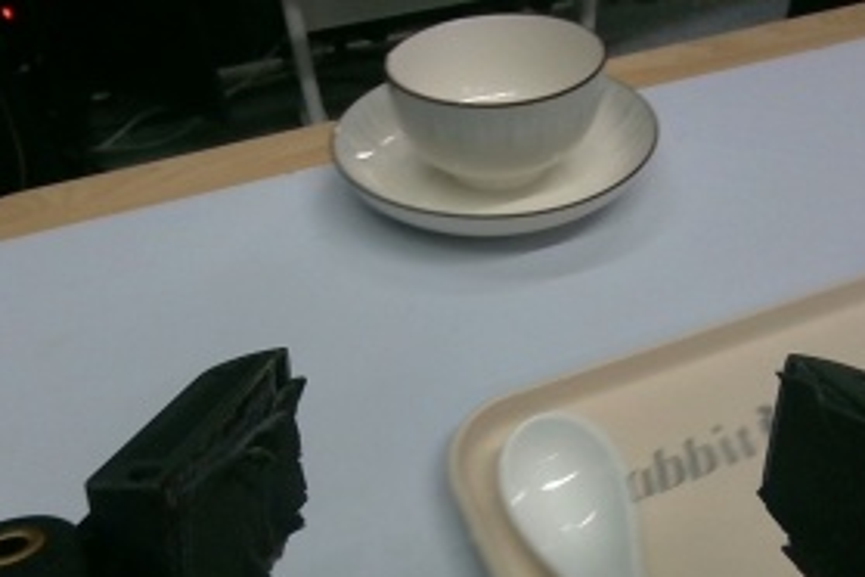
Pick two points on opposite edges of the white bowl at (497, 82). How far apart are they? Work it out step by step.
Physical size: about 10.0 cm
Edge pixels: (395, 102), (599, 102)
Size in the image = 599 - 395 = 204 px
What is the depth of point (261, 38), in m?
1.627
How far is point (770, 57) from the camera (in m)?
0.536
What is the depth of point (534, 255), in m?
0.343
